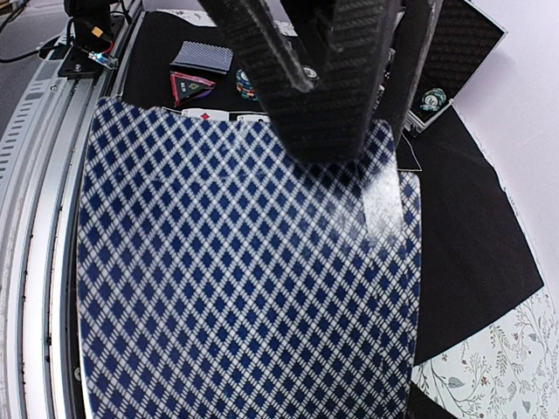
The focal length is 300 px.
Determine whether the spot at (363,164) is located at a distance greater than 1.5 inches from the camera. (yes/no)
yes
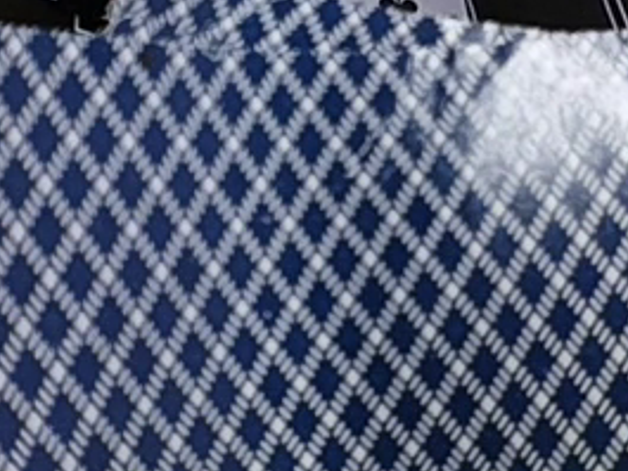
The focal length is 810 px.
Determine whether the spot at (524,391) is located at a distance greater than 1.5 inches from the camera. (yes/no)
yes
